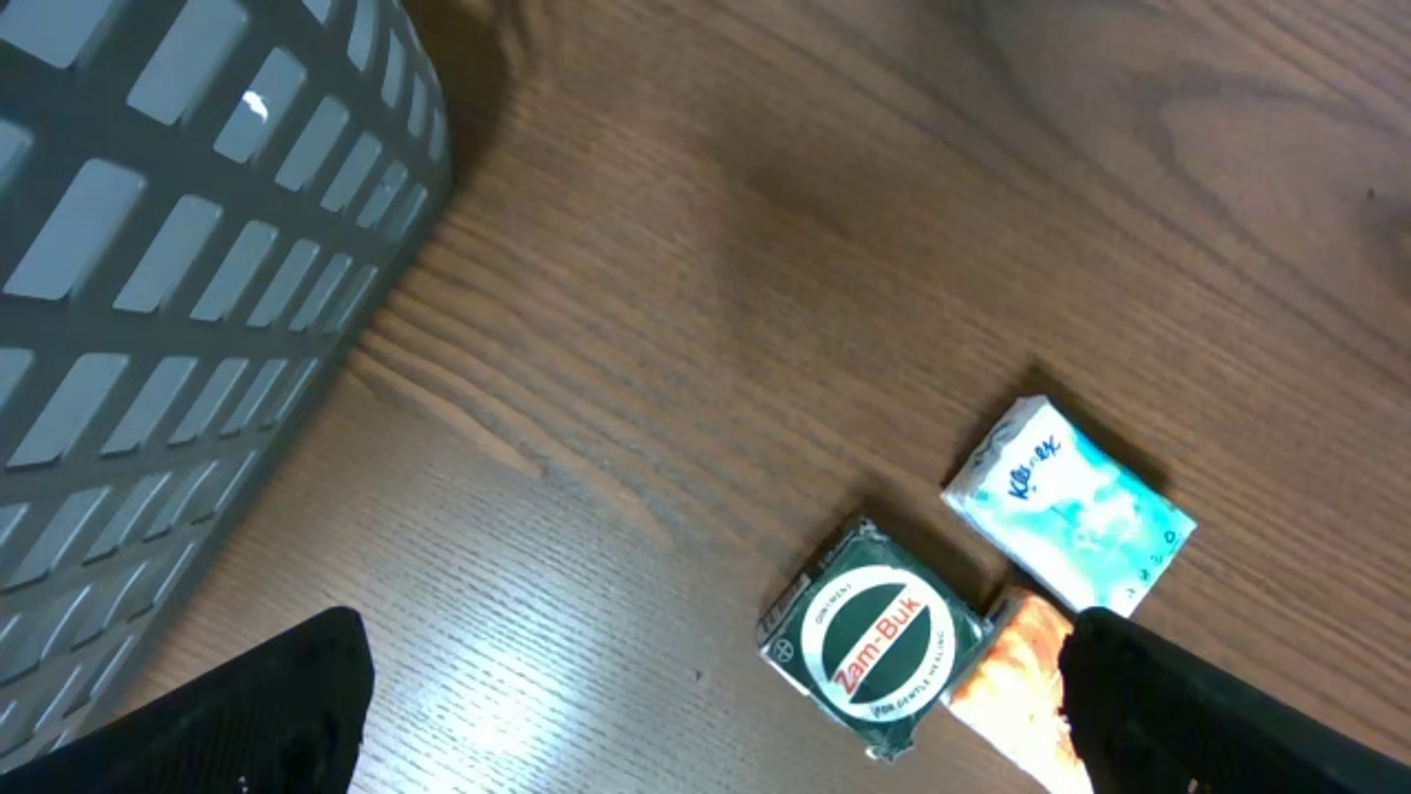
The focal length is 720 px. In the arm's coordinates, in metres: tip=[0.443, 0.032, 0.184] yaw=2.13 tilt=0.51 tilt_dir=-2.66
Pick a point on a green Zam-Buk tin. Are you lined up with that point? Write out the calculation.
Green Zam-Buk tin: at (869, 631)
Where the gripper would land: (686, 507)
Offset right in the picture ≈ 0.066 m
Offset up in the picture ≈ -0.043 m
Picture right, in the arm's axes = (cos(yaw), sin(yaw)) = (cos(2.13), sin(2.13)) = (-0.531, 0.848)
Picture up, in the arm's axes = (-sin(yaw), cos(yaw)) = (-0.848, -0.531)
Move = offset right × picture right + offset up × picture up = 0.066 × (-0.531, 0.848) + (-0.043) × (-0.848, -0.531) = (0.001, 0.079) m
New position = tip + move = (0.443, 0.032) + (0.001, 0.079) = (0.444, 0.111) m
Distance to move = √(0.001² + 0.079²) = 0.079 m
Lined up (within 0.02 m)? 0.079 ≥ 0.02, so no
